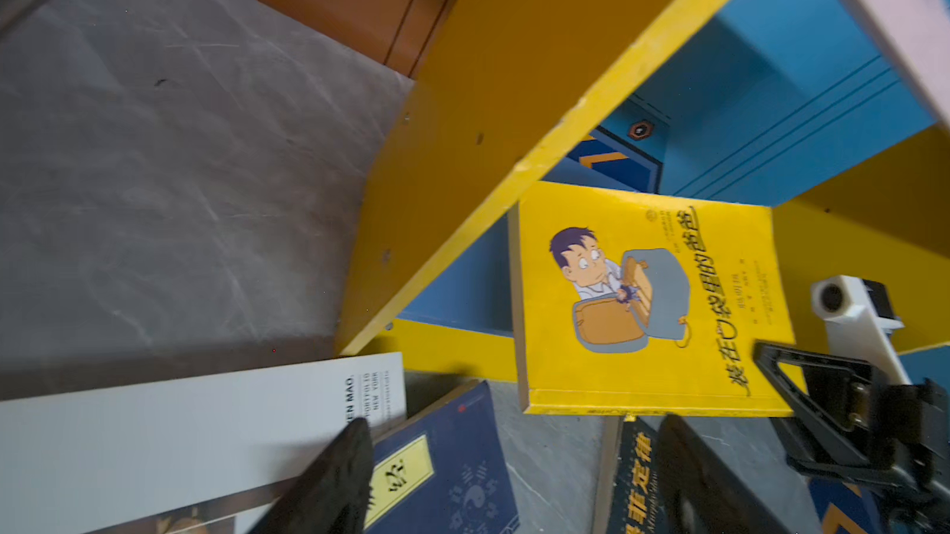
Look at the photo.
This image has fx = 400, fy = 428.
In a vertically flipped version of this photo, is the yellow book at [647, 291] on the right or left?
Right.
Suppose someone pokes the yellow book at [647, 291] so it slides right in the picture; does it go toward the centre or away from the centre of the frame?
Away from the centre.
